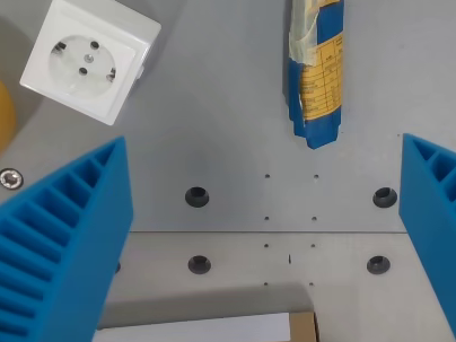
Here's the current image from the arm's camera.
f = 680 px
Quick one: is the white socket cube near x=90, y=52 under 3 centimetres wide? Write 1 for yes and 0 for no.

0

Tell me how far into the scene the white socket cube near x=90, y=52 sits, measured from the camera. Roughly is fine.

~0.43 metres

